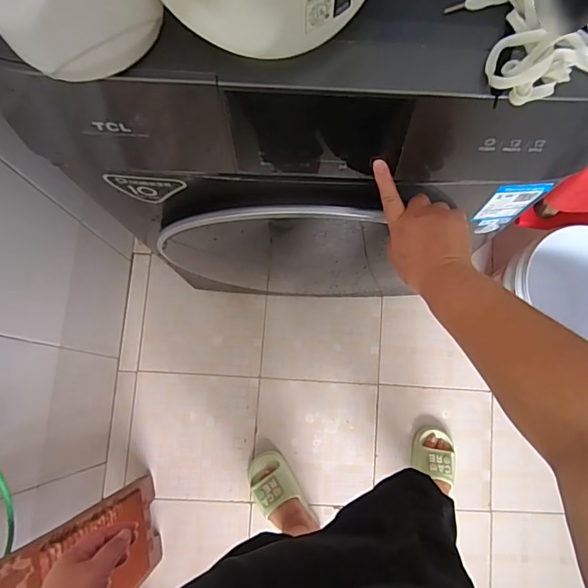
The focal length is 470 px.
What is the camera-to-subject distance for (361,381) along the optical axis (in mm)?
1198

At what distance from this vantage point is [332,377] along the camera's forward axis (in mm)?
1208

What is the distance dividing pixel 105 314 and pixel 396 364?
0.727 m

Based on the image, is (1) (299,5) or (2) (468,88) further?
(2) (468,88)

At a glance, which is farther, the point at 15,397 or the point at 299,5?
the point at 15,397

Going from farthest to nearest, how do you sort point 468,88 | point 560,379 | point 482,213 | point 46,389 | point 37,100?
1. point 46,389
2. point 482,213
3. point 37,100
4. point 468,88
5. point 560,379

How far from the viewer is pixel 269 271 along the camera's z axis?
3.925ft

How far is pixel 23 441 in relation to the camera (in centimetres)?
83.5

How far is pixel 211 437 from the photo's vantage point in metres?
1.190

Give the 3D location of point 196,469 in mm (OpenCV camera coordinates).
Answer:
(-237, 443, 1180)

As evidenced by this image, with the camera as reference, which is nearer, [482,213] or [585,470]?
[585,470]

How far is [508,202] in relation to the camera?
59.0 centimetres

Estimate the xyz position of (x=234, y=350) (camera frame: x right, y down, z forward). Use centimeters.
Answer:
(-14.7, 15.2, 122.4)

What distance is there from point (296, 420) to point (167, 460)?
32.9 centimetres

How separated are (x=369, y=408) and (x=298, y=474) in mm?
244

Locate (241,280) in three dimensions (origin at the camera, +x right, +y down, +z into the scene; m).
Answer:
(-0.127, -0.027, 1.195)

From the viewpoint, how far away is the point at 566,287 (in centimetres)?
115.6

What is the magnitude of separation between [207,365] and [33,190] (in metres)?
0.568

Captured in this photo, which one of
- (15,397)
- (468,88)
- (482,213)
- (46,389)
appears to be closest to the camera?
(468,88)

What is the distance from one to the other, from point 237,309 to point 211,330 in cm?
8.7

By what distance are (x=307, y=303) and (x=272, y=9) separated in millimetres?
928

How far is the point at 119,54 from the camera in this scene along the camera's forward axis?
15.25 inches

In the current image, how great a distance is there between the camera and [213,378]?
1218 millimetres
